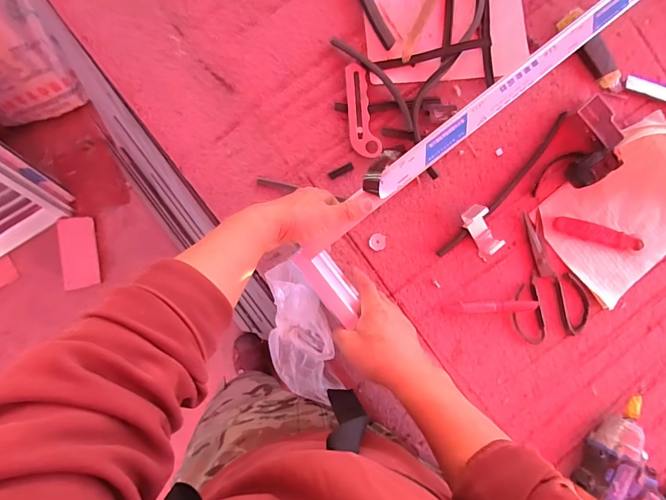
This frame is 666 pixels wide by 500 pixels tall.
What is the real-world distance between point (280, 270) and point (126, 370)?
0.273 m

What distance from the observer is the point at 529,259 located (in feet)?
1.917

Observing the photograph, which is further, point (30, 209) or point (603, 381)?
point (30, 209)

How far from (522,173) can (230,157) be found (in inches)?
16.77

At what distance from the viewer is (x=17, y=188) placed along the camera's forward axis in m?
1.046

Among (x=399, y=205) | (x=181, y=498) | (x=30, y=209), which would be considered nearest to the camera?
(x=181, y=498)

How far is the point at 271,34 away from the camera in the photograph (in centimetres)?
53.2

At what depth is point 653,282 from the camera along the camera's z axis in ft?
2.022

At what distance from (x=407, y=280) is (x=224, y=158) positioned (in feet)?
1.008

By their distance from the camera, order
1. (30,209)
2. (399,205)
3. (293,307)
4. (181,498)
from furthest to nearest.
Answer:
(30,209)
(399,205)
(293,307)
(181,498)

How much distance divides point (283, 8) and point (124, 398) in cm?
51.7

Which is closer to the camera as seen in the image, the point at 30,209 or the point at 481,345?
the point at 481,345

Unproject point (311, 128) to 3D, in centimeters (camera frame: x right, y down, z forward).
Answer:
(-3.0, -16.9, 54.2)

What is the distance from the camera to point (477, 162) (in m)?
0.574

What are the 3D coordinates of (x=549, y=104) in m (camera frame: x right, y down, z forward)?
(0.324, -0.218, 0.587)

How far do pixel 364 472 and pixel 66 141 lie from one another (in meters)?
1.363

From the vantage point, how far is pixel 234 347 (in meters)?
1.206

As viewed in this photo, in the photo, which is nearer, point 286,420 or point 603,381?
point 286,420

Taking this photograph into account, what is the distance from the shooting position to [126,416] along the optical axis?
233 mm

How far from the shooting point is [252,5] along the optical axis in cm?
52.9

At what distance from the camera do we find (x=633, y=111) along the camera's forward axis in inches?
23.66

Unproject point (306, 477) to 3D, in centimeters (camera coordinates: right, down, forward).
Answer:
(-1.8, 15.3, 26.3)

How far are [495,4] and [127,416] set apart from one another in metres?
0.671
